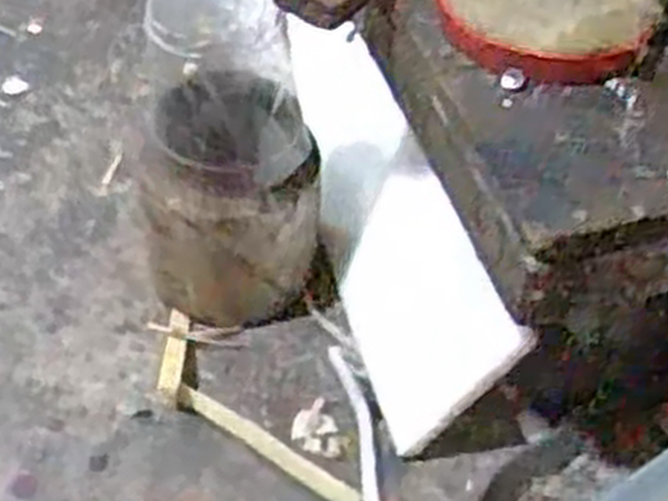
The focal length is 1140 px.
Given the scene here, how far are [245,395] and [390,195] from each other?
216 millimetres

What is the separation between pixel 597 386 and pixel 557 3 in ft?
0.651

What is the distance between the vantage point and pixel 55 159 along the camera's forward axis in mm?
756

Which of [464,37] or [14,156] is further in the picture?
[14,156]

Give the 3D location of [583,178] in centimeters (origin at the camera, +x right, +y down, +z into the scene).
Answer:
(10.6, -3.1, 48.9)

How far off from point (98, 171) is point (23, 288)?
4.26 inches

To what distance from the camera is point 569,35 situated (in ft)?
1.739

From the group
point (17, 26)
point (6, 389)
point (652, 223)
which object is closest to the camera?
point (652, 223)

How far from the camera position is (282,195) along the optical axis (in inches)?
23.47

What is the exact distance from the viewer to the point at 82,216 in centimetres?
71.8

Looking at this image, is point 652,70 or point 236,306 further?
point 236,306

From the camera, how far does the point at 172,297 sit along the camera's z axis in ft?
2.139

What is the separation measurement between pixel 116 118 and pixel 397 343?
27.0cm

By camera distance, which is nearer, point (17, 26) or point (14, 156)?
point (14, 156)

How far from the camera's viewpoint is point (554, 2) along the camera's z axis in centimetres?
54.5

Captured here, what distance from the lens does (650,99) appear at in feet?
1.701

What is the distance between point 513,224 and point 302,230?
0.173 metres

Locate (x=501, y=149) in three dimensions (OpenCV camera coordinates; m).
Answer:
(0.074, -0.045, 0.506)

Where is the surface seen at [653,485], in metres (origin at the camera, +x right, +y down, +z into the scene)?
(0.083, 0.061, 0.299)

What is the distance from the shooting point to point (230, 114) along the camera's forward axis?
22.82 inches

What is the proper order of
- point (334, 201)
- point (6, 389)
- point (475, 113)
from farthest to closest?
point (334, 201) → point (6, 389) → point (475, 113)

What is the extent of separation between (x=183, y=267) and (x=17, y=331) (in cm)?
11.0

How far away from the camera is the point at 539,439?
60.2cm
